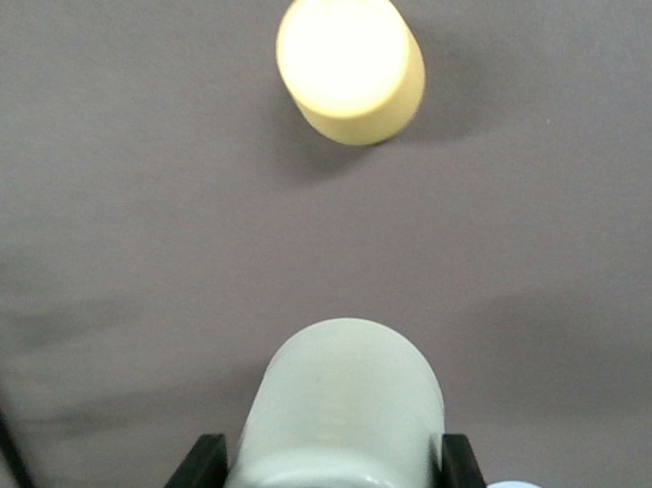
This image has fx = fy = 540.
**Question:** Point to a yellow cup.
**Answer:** (x=350, y=62)

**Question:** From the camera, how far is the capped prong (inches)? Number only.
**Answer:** Capped prong not visible.

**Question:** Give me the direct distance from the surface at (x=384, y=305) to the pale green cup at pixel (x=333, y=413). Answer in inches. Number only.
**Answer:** 7.9

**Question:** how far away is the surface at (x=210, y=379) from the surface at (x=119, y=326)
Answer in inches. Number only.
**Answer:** 2.7

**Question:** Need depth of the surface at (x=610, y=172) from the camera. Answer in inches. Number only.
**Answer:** 12.1

